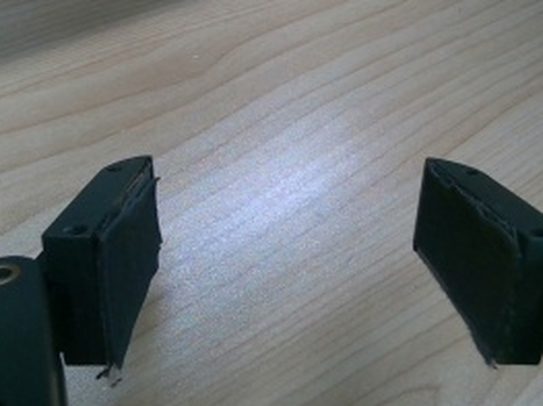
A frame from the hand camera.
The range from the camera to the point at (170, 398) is 11.1 cm.
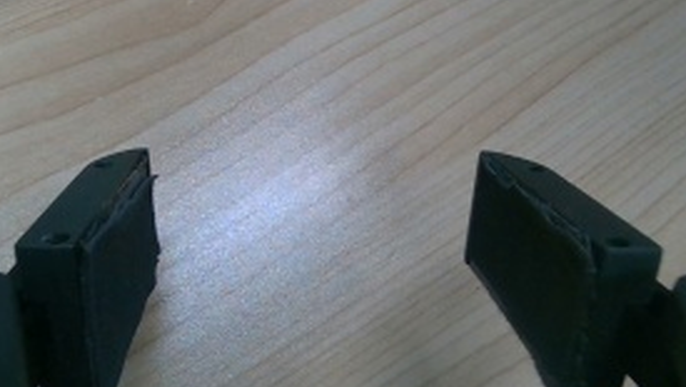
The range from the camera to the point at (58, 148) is 12.0 cm.
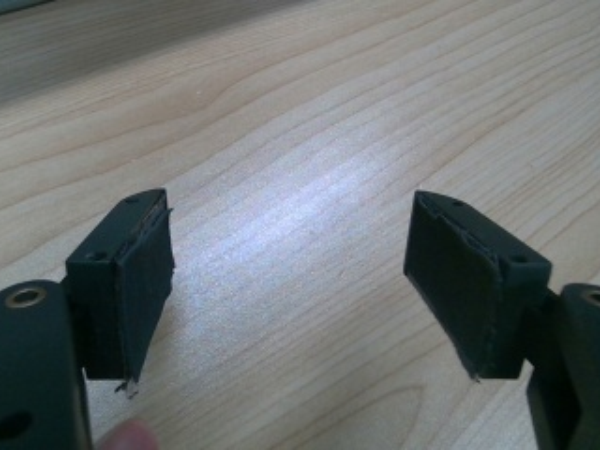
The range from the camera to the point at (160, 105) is 14.9 cm.
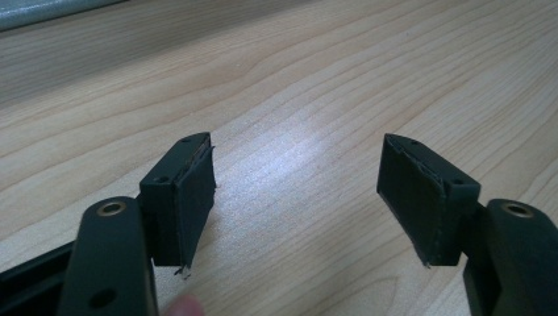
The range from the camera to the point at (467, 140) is 16.2 cm.
